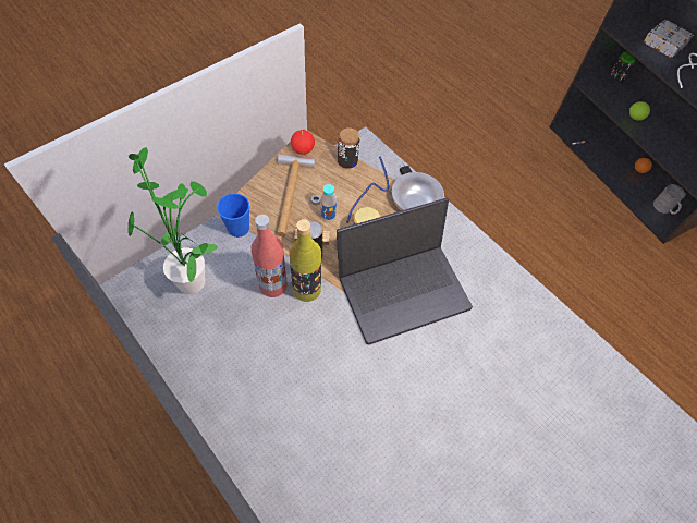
- Check whether the distance from the camera to the spot at (x=436, y=250) exceeds 3 meters. (Y/N)
- N
- What depth would a depth sensor at the camera report for the bottle at (x=305, y=264)? Roughly is fine. Tell me briefly.
- 1.2 meters.
- The spot at (x=223, y=186) and the hammer at (x=291, y=186): which of them is farther from the lens? Tell me briefly.
- The spot at (x=223, y=186) is further away.
- Estimate the camera's range to the bowl at (x=416, y=190). Roughly is fine. Tell me briefly.
- 1.6 meters or so.
- Guess how far the laptop at (x=399, y=271) is from the lens. Roughly is fine. Tell me briefly.
- The camera is 1.4 meters from the laptop at (x=399, y=271).
